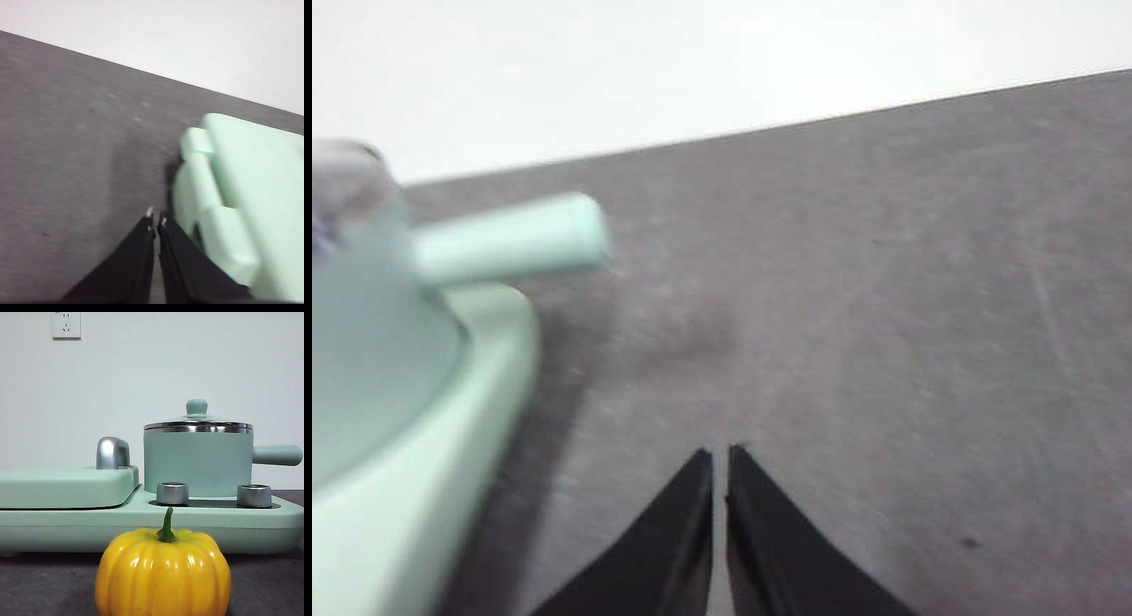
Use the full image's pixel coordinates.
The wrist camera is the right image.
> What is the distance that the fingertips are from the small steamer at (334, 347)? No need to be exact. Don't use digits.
nineteen centimetres
